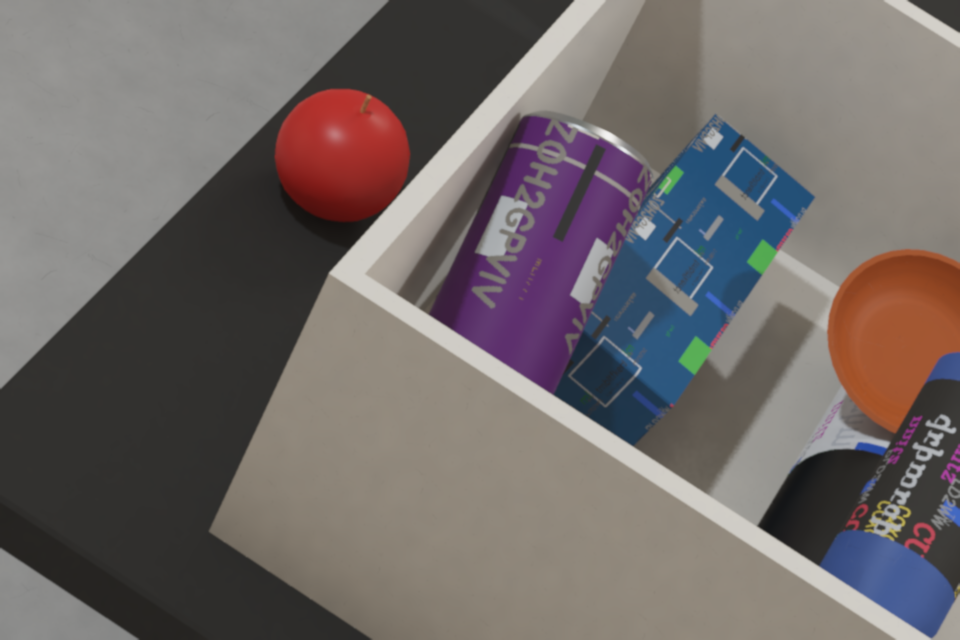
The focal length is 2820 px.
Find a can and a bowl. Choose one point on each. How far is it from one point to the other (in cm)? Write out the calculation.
Can: pixel (543, 244), depth ≈ 124.4 cm
Bowl: pixel (893, 329), depth ≈ 134.0 cm
Gap in the image plane ≈ 17.2 cm
Depth gap = 134.0 − 124.4 = 9.6 cm
Straight-line distance = √(gap in the image plane² + depth gap²) = √(17.2² + 9.6²) = 19.7 cm
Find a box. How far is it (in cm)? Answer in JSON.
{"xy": [680, 279], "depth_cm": 135.4}
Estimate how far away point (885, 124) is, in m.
1.449
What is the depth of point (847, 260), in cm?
150.4
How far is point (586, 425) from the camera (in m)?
1.127
